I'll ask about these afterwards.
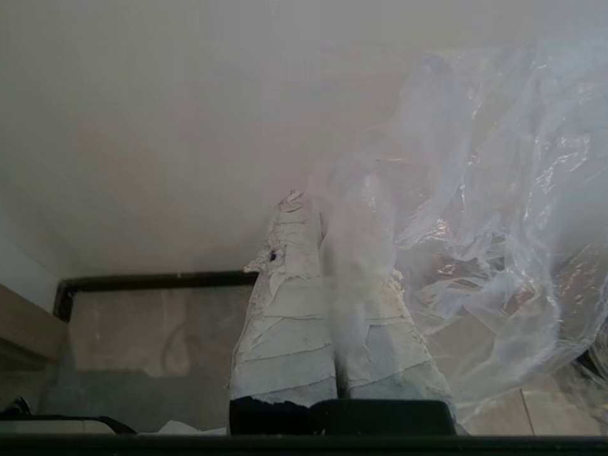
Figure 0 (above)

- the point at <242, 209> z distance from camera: 61.2 centimeters
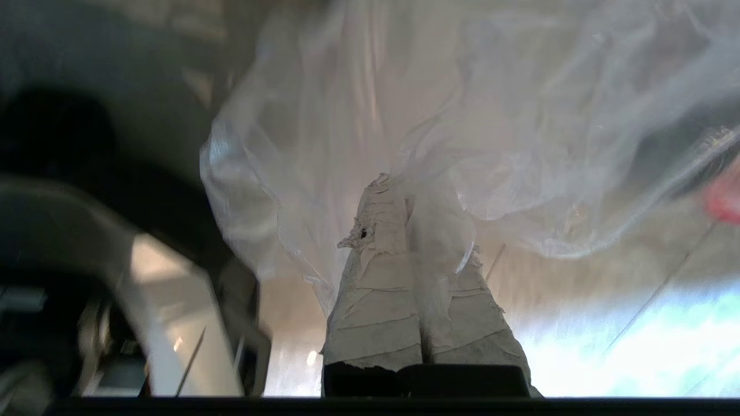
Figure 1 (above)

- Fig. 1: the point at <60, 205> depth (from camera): 33.6 centimeters
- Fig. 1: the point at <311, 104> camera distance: 53.2 centimeters
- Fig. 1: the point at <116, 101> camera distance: 54.3 centimeters
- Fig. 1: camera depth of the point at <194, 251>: 41.1 centimeters
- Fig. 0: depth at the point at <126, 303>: 80.0 centimeters
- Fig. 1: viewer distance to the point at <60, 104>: 44.2 centimeters
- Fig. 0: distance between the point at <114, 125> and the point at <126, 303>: 46.9 centimeters
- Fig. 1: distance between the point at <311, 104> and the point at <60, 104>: 29.9 centimeters
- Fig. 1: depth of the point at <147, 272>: 38.6 centimeters
